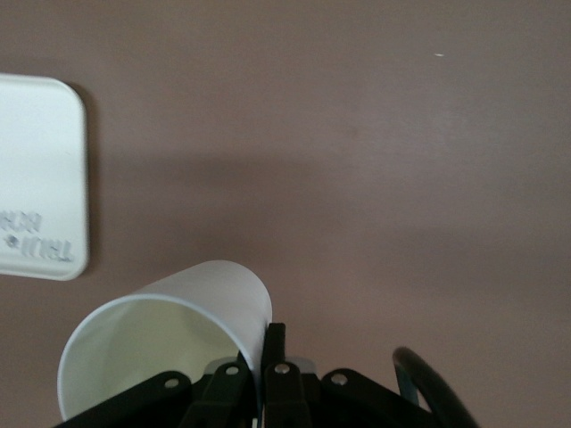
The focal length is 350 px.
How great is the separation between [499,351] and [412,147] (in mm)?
249

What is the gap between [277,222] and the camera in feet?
1.227

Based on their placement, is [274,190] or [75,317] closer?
[274,190]

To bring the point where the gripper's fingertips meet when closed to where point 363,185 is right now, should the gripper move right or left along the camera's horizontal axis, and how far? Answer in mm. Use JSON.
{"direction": "right", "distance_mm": 90}

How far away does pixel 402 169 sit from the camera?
35.4 centimetres

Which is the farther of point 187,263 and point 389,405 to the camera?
point 187,263

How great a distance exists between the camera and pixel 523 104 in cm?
33.4

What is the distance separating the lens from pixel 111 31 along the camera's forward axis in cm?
34.9

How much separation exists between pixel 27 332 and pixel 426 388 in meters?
0.497

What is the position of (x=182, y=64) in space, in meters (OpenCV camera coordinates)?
(-0.107, -0.154, 0.351)

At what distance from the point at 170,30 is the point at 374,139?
233 mm

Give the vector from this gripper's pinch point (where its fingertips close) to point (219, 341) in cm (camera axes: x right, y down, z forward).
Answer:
(-3.0, 1.5, 4.0)

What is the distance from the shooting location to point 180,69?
35.2 cm

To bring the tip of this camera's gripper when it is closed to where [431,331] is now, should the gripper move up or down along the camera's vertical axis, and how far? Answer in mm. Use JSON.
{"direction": "down", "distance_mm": 70}

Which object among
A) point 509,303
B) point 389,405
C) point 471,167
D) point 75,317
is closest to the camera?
point 389,405

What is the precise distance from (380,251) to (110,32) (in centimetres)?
36.1

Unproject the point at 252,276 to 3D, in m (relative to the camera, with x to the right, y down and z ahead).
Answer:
(-0.020, 0.035, 0.199)

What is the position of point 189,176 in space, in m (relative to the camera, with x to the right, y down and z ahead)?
(-0.106, -0.041, 0.372)

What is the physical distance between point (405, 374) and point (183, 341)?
12.0cm

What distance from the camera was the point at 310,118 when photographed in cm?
35.1

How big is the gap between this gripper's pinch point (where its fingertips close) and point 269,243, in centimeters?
21.7

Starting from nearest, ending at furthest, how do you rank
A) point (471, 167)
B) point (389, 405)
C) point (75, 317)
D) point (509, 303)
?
point (389, 405) → point (471, 167) → point (509, 303) → point (75, 317)

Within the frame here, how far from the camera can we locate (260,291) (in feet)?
0.633

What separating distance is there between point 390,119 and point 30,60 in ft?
1.247

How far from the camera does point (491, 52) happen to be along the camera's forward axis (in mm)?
327

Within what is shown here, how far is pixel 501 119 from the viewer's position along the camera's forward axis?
337 millimetres
